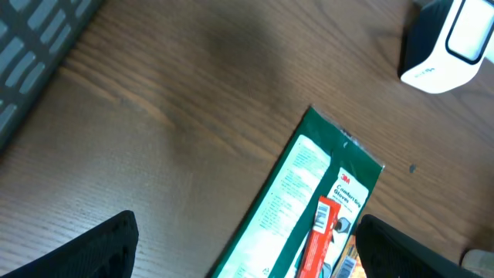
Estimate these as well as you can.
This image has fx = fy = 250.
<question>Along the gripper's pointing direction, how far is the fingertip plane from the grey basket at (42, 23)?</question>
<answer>around 10.4 cm</answer>
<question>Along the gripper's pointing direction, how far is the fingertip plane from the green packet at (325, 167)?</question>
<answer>around 19.3 cm</answer>
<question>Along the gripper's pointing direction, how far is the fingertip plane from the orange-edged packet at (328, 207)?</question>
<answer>around 16.5 cm</answer>
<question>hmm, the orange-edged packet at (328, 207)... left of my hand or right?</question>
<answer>right</answer>
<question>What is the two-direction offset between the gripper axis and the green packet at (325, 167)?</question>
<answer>right 9.5 cm, down 9.5 cm</answer>
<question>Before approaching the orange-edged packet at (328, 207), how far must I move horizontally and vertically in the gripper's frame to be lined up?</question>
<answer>right 9.7 cm, down 13.4 cm</answer>
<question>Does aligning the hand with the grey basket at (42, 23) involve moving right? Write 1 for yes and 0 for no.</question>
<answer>0</answer>
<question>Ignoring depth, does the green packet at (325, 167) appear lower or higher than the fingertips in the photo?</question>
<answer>higher</answer>
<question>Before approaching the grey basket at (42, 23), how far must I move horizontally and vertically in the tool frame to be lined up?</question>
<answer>left 13.1 cm, up 6.9 cm</answer>
